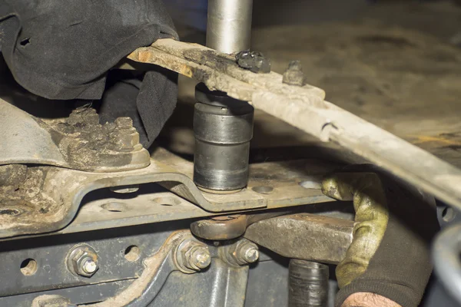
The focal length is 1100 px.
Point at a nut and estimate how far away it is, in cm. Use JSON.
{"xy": [240, 252], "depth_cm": 119.5}
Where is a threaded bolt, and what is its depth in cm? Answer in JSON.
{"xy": [193, 256], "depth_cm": 115.4}
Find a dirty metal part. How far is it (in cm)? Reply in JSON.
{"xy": [304, 236], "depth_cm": 118.3}
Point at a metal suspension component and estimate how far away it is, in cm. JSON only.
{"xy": [222, 142], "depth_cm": 111.8}
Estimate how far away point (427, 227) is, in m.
1.161
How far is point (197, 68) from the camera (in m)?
1.073
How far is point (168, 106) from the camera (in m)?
1.172
